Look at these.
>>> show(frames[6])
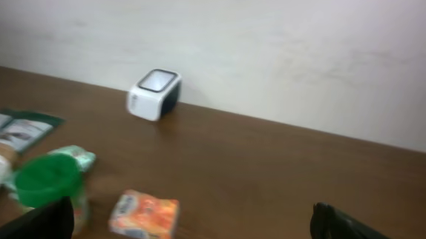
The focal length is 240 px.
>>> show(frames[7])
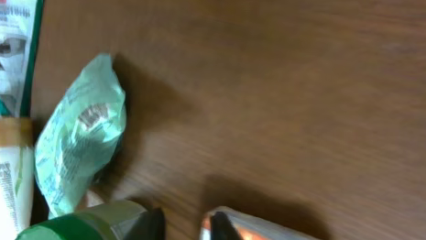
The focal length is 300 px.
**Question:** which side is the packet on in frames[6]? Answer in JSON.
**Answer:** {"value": "left"}

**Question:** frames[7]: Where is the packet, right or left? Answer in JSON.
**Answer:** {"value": "left"}

